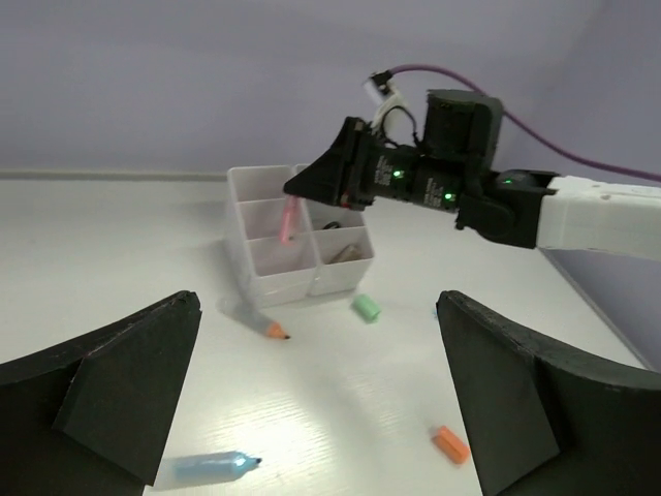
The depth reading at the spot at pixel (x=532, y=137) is 942 mm.
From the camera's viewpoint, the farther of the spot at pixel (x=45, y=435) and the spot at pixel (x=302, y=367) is the spot at pixel (x=302, y=367).
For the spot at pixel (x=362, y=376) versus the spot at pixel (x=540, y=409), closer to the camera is the spot at pixel (x=540, y=409).
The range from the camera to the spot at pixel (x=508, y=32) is 760 mm.
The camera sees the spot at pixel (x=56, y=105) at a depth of 587 mm.
